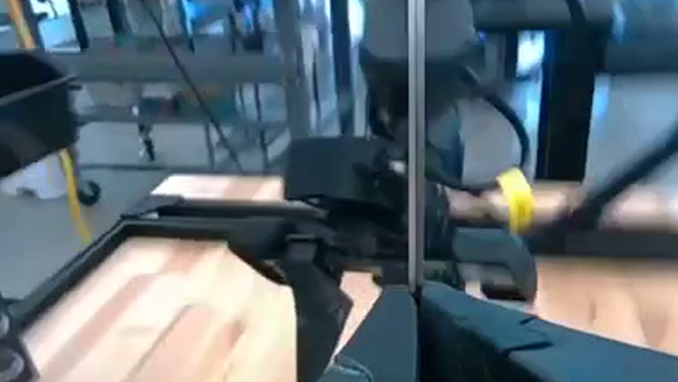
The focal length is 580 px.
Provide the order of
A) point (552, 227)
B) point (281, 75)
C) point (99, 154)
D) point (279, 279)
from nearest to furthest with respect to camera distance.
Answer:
point (279, 279) < point (552, 227) < point (281, 75) < point (99, 154)

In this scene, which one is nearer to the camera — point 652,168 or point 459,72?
point 459,72

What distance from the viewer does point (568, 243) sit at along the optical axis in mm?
621

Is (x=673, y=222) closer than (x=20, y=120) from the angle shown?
No

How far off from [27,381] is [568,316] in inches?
18.78

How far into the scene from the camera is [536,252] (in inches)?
24.80

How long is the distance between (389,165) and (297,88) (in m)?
2.098

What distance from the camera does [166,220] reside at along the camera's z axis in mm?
764

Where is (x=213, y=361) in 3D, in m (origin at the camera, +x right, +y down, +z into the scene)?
(-0.115, 0.156, 0.530)

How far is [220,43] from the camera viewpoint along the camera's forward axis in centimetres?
262.9

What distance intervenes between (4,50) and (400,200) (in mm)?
266

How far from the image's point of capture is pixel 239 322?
1.901ft

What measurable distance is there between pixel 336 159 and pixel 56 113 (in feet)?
0.571

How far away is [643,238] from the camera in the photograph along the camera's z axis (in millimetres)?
615

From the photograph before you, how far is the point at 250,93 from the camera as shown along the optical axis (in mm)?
2577

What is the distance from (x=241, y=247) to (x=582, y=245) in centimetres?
41.1

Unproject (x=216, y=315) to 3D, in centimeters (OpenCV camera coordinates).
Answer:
(-12.4, 12.7, 59.3)

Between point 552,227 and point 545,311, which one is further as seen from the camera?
point 552,227

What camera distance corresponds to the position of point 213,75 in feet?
8.017

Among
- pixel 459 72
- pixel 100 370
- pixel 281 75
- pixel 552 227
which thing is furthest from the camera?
pixel 281 75

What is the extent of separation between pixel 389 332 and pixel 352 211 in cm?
24.8

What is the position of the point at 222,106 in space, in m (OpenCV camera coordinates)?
(-0.515, -0.373, 2.616)

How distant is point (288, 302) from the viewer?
59.9 centimetres
